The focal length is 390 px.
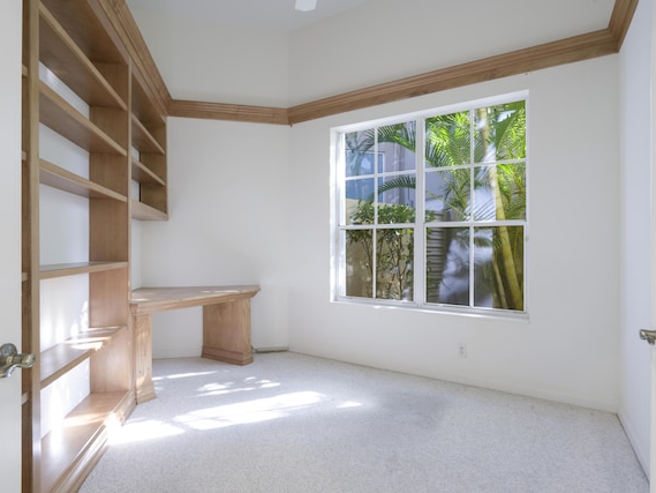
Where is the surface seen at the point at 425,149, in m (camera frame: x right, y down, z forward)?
(0.90, -0.89, 3.60)

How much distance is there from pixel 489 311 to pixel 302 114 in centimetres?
266

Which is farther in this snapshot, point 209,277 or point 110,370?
point 209,277

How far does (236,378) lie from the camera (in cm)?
344

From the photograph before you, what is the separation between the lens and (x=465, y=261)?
3406 millimetres

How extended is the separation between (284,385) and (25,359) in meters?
2.52

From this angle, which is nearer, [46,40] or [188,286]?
[46,40]

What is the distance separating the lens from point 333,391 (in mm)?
3108

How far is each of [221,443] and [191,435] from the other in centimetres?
24

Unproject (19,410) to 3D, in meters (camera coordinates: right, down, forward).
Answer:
(-0.82, 0.43, 1.04)

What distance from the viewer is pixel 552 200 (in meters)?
2.91

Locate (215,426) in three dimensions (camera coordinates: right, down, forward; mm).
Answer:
(-729, 1160, 2538)

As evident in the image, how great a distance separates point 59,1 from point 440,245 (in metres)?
3.09

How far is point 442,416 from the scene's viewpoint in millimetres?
2673

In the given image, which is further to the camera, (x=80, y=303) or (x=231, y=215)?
(x=231, y=215)

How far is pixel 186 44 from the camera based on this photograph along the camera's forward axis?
160 inches

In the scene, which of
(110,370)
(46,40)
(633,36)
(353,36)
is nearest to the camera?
(46,40)

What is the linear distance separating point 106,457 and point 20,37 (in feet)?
6.87

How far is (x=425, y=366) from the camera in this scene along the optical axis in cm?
344

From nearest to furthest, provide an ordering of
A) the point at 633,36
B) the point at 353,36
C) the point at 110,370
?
the point at 633,36 → the point at 110,370 → the point at 353,36

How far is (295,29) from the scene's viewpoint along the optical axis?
422 centimetres

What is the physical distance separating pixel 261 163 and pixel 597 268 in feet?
10.5

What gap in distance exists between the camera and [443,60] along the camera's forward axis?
133 inches
